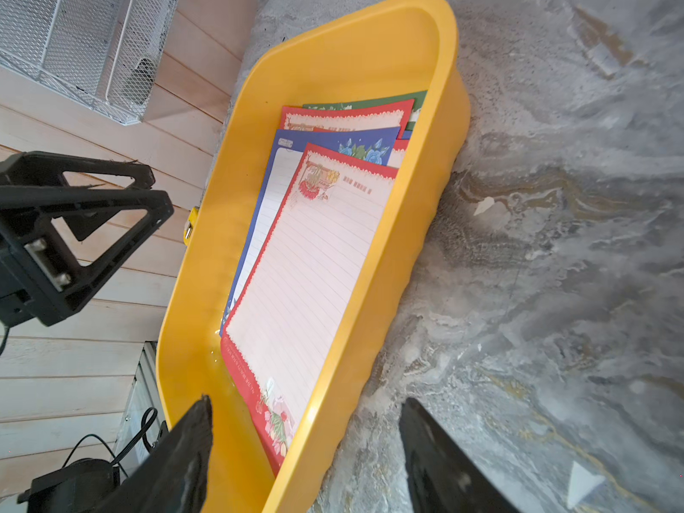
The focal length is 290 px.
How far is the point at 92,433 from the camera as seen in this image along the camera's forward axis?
0.523 meters

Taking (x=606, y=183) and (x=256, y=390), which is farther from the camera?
(x=256, y=390)

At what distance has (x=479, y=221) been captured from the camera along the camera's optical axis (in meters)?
0.187

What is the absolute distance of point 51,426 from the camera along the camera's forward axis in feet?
1.551

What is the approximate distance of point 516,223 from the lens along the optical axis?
0.573 feet

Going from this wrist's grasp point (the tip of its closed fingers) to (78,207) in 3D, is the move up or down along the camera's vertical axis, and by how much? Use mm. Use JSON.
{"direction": "up", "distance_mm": 72}

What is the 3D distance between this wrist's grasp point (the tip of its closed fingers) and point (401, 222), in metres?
0.095

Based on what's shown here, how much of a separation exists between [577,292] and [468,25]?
186mm

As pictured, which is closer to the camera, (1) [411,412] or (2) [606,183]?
(1) [411,412]

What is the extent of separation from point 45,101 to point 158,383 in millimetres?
425

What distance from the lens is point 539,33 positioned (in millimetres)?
187

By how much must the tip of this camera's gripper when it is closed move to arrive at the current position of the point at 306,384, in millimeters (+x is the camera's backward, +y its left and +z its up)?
(-142, 20, -49)

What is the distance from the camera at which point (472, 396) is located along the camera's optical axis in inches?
6.71

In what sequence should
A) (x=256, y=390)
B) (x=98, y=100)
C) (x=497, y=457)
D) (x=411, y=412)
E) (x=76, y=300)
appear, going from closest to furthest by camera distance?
1. (x=411, y=412)
2. (x=76, y=300)
3. (x=497, y=457)
4. (x=256, y=390)
5. (x=98, y=100)

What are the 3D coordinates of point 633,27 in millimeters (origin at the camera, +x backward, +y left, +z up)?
(-160, -143, 106)

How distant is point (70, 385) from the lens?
479 mm

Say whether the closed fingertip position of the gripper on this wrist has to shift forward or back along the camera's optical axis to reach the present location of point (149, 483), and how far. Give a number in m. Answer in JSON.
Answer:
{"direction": "back", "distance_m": 0.037}

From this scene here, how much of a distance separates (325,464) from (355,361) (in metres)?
0.083

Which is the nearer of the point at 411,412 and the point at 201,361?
the point at 411,412

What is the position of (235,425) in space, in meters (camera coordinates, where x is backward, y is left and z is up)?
(-0.273, 0.106, -0.155)

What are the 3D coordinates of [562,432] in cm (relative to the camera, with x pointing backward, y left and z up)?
(-14.6, -9.9, -7.5)

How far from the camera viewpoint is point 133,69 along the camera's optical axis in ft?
1.238

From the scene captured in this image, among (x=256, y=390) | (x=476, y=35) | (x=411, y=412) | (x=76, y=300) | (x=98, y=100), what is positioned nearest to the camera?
(x=411, y=412)

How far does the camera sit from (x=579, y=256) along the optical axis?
0.508 feet

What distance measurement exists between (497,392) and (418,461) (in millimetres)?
100

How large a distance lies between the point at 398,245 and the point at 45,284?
17.6 cm

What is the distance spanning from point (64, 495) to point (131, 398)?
1.176 ft
